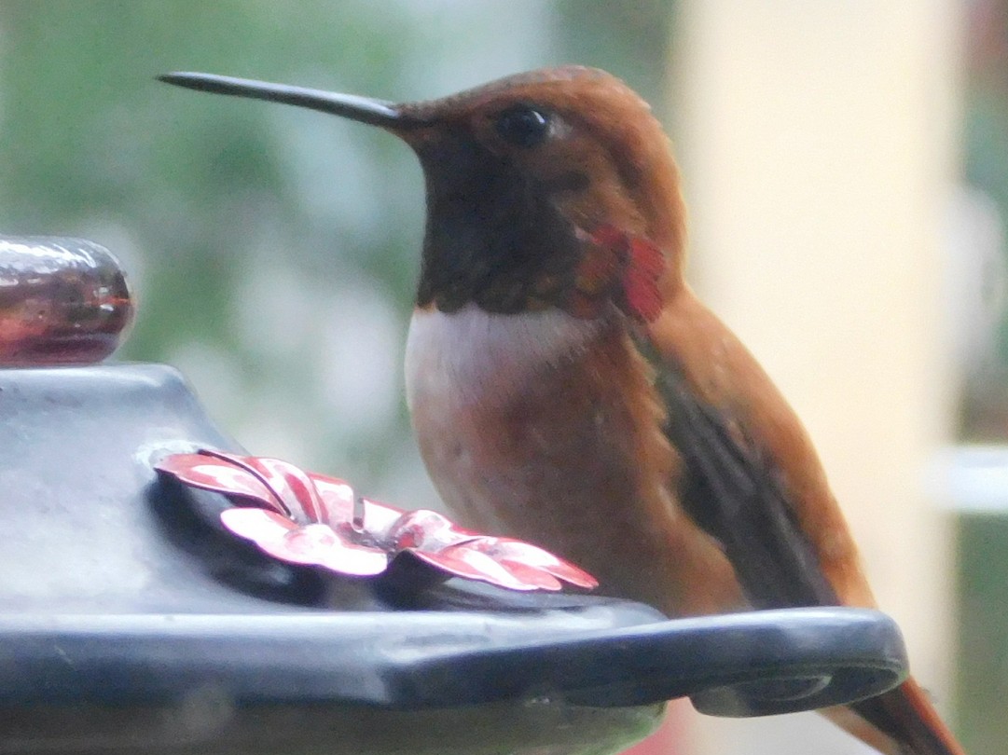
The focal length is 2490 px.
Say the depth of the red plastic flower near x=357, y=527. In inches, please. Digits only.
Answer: 6.6
